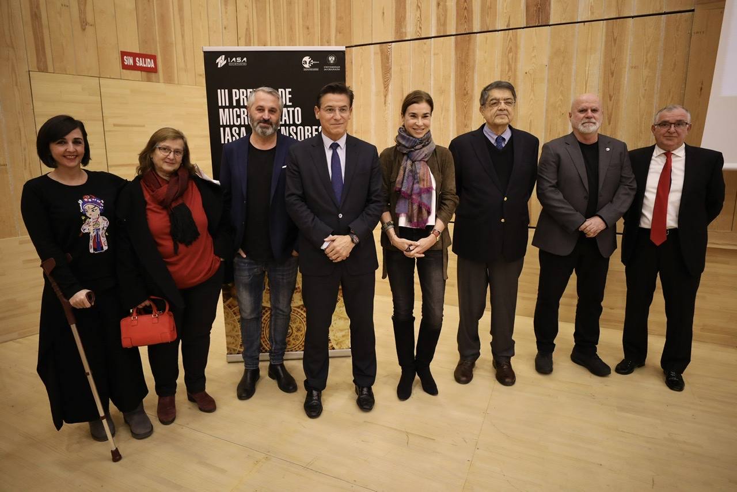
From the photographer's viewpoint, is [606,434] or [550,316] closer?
[606,434]

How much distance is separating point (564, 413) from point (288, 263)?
1869 millimetres

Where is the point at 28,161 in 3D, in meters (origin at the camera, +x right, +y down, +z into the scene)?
(-2.76, -0.69, 3.91)

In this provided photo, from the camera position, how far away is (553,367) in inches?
133

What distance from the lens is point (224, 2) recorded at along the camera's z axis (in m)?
4.93

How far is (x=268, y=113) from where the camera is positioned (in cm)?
275

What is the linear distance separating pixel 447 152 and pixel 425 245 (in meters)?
0.57

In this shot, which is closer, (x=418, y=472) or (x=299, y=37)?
(x=418, y=472)

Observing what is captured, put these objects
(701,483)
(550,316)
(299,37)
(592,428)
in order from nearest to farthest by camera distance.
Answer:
1. (701,483)
2. (592,428)
3. (550,316)
4. (299,37)

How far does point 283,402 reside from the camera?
2.96m

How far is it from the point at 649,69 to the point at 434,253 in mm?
2486

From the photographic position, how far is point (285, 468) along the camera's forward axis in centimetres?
233

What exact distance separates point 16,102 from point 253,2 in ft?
7.95

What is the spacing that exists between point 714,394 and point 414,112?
8.49 ft

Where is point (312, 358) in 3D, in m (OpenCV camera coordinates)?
(-0.32, 0.65, 2.77)

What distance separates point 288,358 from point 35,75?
3046 mm

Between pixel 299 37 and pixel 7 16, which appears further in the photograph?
pixel 299 37

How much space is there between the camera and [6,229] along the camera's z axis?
3854mm

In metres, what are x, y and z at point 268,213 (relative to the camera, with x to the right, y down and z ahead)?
(-0.60, -0.19, 2.85)

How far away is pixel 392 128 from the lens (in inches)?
191

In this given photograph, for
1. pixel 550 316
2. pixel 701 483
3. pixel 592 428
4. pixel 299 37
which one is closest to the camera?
pixel 701 483

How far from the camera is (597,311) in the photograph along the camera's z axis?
10.7 feet

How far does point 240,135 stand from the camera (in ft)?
10.8
